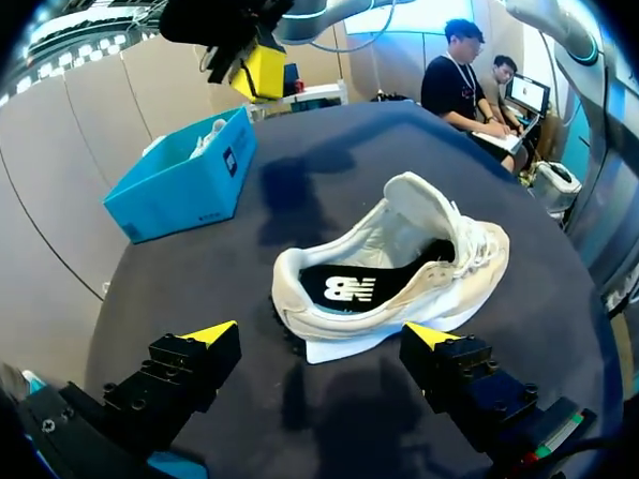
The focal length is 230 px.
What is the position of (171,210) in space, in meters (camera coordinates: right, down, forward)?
(-0.292, -0.057, 0.375)

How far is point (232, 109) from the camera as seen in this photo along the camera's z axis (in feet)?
1.834

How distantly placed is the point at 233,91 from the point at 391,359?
2.706 m

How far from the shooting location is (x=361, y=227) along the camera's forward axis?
207 mm

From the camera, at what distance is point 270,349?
9.16 inches

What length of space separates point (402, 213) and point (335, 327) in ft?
0.382

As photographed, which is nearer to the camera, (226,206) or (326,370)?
(326,370)

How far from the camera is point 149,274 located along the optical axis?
0.345m

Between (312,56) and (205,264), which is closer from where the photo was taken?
(205,264)

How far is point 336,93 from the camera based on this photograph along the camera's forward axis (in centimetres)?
143.8

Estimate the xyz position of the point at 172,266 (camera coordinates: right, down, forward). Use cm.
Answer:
(-26.9, 4.9, 34.9)

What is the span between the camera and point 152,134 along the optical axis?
68.04 inches

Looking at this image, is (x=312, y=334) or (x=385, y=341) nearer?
(x=312, y=334)

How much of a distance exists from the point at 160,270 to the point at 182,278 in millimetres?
74

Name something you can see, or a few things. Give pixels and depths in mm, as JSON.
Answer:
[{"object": "black insole", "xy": [350, 285], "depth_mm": 201}]

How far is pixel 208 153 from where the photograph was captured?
33.2 cm

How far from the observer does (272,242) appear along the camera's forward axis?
34.9 centimetres

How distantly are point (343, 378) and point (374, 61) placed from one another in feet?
7.646
